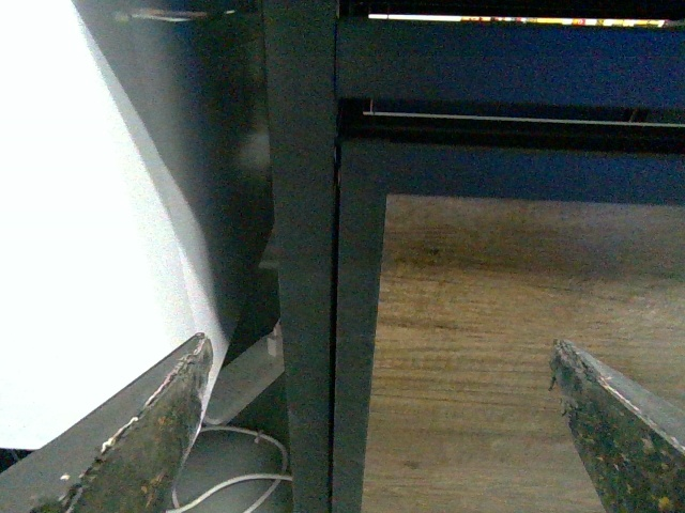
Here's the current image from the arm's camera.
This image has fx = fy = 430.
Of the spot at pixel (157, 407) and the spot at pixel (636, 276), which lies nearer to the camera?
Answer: spot at pixel (157, 407)
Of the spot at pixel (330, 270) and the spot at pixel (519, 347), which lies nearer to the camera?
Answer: spot at pixel (330, 270)
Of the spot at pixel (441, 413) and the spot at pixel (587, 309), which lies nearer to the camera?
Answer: spot at pixel (587, 309)
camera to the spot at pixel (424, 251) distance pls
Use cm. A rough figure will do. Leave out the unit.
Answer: 26
